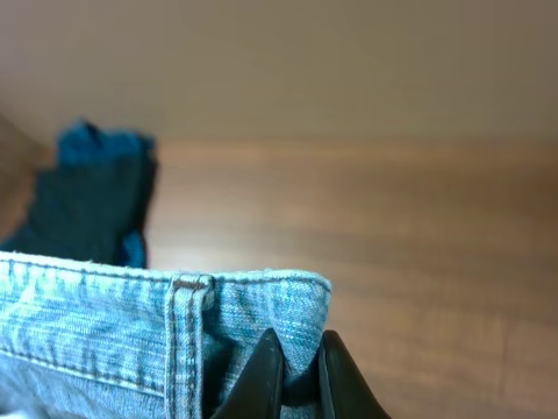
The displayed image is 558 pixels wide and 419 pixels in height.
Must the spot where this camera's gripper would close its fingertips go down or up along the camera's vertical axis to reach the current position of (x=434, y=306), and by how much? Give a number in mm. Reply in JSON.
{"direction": "down", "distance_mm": 98}

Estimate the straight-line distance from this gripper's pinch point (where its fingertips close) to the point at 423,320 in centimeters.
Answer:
45.6

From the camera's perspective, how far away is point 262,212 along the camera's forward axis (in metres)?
0.679

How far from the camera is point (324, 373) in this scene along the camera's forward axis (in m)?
0.073

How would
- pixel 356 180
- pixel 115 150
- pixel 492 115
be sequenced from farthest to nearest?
pixel 115 150, pixel 356 180, pixel 492 115

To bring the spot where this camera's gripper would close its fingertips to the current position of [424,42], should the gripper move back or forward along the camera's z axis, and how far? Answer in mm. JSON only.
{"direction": "forward", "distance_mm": 369}

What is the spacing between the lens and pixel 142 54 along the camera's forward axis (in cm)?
62.7

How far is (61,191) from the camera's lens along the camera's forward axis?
82.8cm

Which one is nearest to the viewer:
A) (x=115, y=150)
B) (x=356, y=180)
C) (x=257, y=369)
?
(x=257, y=369)

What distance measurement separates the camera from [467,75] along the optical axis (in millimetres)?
489

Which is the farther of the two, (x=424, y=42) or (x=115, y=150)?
(x=115, y=150)

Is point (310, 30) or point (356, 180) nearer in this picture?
point (310, 30)

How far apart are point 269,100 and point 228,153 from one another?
0.178 metres

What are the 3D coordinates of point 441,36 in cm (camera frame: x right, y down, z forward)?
(20.2, -21.5, 45.1)

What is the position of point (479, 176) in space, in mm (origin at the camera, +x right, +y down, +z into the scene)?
(318, -52, 572)

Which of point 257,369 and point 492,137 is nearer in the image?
point 257,369

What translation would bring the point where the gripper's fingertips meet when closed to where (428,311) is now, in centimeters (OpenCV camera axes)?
(19.6, 10.4, 40.4)

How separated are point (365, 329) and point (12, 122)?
3.212ft

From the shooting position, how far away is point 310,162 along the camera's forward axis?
0.701 meters

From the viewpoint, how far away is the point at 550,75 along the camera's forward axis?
17.91 inches

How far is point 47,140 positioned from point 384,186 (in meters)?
0.883

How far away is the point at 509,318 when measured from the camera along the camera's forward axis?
0.459 m

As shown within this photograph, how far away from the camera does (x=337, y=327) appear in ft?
1.733

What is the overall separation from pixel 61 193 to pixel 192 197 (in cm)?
29.5

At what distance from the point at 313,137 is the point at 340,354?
661 mm

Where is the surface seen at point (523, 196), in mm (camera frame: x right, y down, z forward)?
(365, -20, 533)

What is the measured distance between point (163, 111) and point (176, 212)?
20.1 cm
